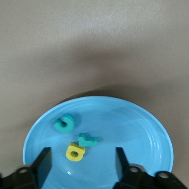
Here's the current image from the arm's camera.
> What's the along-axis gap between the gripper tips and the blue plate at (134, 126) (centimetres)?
3.7
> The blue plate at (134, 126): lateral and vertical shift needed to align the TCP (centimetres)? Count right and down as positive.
[+6.5, -2.0]
